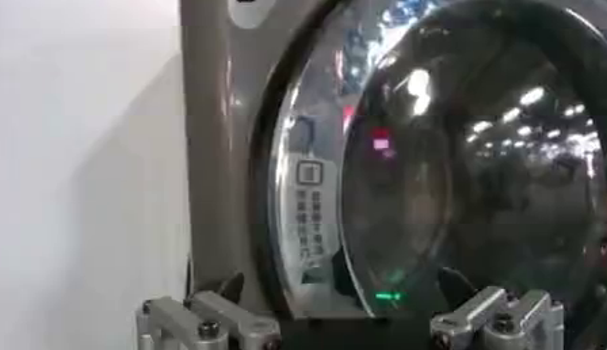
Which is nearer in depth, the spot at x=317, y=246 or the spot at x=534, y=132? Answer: spot at x=317, y=246
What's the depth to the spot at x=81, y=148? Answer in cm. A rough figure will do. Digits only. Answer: 98
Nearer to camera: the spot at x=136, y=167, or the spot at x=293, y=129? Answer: spot at x=293, y=129
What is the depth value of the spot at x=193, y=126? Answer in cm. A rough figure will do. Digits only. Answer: 45
